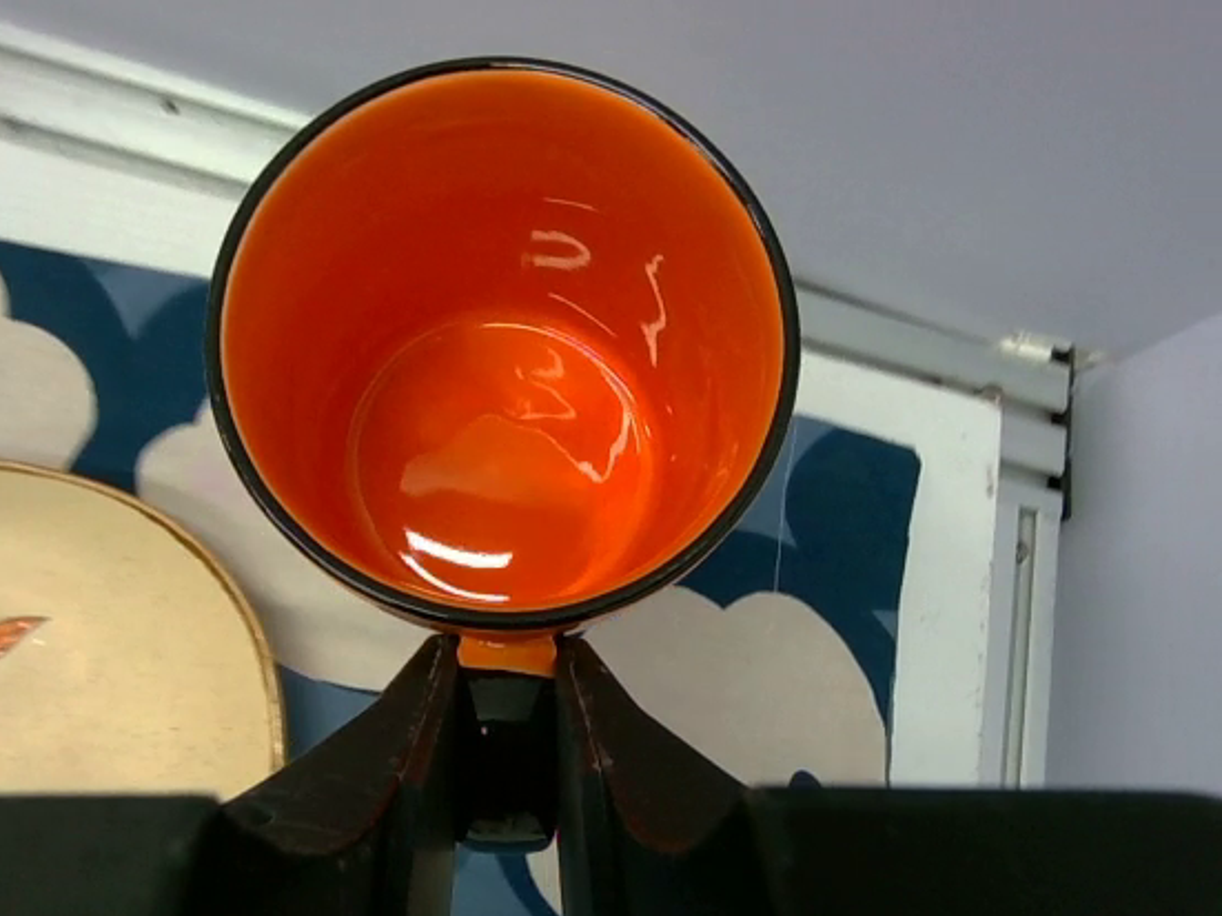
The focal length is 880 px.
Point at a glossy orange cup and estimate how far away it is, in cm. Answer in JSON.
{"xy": [504, 320], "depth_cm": 16.4}
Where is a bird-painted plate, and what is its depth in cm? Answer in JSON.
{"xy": [16, 630], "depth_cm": 26.5}
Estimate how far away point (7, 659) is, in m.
0.263
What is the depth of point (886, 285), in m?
0.355
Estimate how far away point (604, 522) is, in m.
0.158
